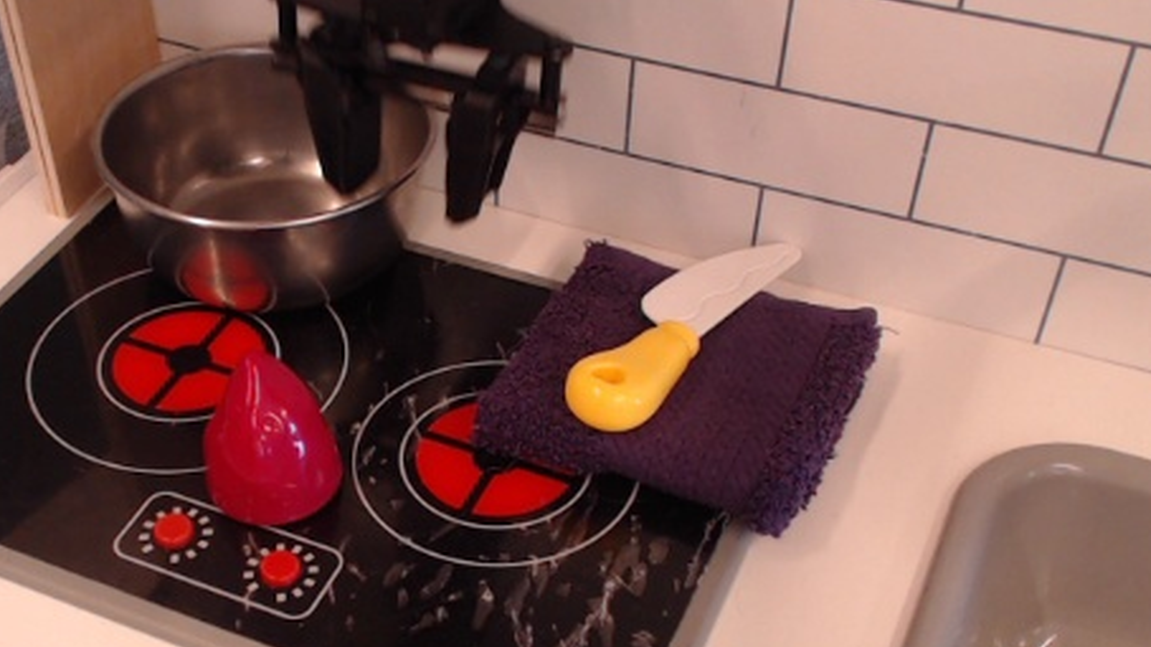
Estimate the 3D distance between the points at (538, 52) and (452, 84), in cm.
3.3
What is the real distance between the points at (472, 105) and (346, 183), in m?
0.065
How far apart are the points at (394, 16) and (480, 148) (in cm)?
4.8
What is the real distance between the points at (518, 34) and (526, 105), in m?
0.021
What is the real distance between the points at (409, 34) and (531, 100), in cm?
4.3
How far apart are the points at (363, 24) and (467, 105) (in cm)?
4.1
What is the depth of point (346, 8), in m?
0.484
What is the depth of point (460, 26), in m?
0.478
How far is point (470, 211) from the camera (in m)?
0.508
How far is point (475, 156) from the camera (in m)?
0.491
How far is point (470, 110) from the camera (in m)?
0.480
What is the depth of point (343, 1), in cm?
48.7
